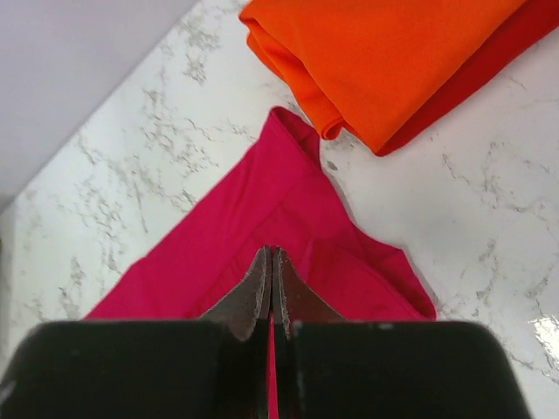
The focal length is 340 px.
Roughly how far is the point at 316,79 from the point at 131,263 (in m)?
0.316

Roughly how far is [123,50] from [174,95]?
0.128m

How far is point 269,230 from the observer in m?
0.313

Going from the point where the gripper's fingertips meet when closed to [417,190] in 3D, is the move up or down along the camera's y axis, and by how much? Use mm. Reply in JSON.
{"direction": "up", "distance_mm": 36}

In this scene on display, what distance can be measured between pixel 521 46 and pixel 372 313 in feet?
0.651

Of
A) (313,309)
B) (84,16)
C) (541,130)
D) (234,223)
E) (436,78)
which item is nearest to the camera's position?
(313,309)

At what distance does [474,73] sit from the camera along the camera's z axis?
0.709 ft

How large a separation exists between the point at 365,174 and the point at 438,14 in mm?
122

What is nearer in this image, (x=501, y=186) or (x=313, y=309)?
(x=313, y=309)

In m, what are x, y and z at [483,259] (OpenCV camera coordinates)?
(0.137, 0.033, 0.226)

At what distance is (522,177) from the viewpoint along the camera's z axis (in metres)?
0.224

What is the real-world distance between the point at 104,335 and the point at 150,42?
0.561 m

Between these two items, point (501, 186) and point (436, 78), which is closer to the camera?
point (436, 78)

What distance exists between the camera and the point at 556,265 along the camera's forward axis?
0.673 feet

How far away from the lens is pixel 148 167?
1.460 ft

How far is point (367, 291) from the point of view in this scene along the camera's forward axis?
0.249 m

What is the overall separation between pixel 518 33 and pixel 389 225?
145 mm

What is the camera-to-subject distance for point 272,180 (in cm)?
32.2

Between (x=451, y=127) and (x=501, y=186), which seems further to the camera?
(x=451, y=127)

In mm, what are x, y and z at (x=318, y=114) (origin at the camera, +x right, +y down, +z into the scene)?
(29, -69, 248)

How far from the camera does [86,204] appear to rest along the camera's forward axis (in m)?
0.506

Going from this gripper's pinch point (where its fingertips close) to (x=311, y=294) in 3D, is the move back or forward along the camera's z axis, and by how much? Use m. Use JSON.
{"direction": "back", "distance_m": 0.054}

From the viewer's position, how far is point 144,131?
47.1 cm

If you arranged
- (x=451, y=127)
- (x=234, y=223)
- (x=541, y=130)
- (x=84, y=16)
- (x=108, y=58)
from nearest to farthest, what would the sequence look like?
(x=541, y=130) < (x=451, y=127) < (x=234, y=223) < (x=84, y=16) < (x=108, y=58)

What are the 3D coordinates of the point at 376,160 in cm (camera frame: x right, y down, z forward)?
(8.1, -4.1, 28.2)

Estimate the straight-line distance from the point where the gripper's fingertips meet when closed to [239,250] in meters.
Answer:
0.179

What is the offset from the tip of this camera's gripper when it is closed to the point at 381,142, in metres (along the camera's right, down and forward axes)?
(0.069, -0.064, 0.071)
